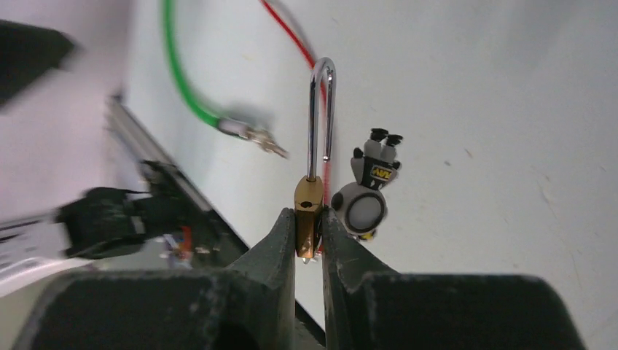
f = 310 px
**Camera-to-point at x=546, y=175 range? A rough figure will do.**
20 cm

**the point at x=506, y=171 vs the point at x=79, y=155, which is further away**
The point at x=79, y=155

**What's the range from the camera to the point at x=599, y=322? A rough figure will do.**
19 cm

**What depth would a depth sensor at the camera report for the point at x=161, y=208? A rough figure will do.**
45 cm

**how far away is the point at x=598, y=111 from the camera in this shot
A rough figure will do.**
18 cm

